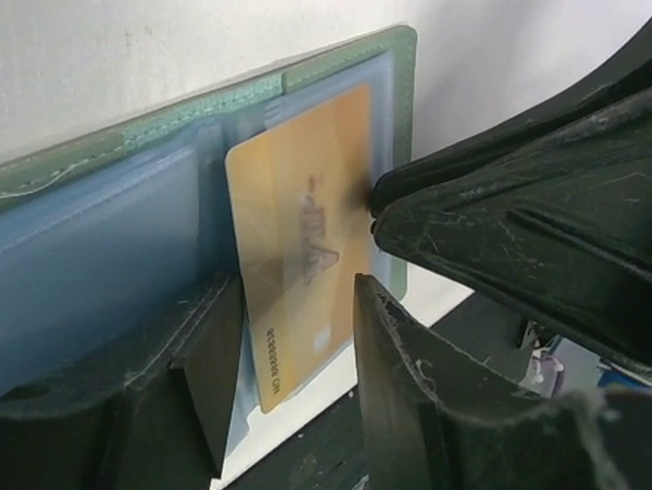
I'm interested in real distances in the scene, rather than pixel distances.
distance the point at 474,42 and the point at 168,19 Estimated: 12.9 cm.
Can you tell if the point at 168,19 is closer to the camera than the point at 474,42? Yep.
Is the point at 401,239 further back in the scene than the point at 586,50? Nope.
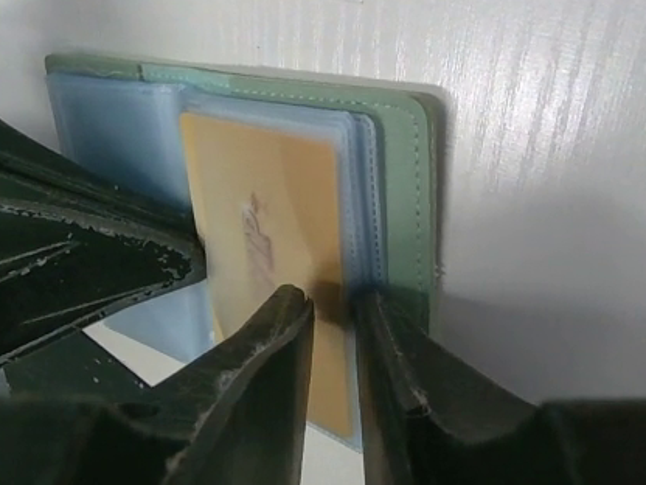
distance the point at 601,115 and the point at 260,108 Estimated: 8.2 cm.
Can you tell if the point at 140,439 is closer to the camera than the point at 451,120? Yep.
Is the point at 319,311 further back in the scene than the point at 524,33? Yep.
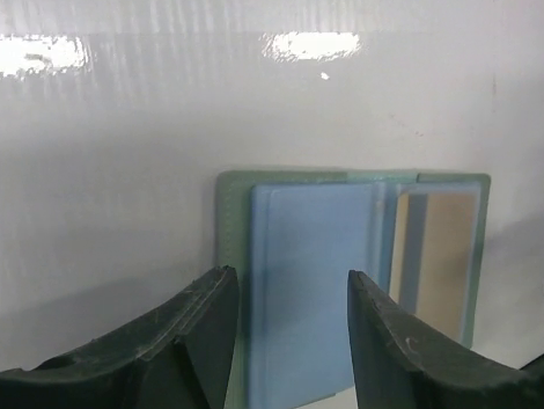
distance the point at 490,394 and the point at 435,181 Estimated: 20.0 cm.
Can you tell if the point at 435,181 is closer to the camera than the point at 20,11? Nope.
Is the point at 0,190 further back in the scene than the point at 490,394? Yep.
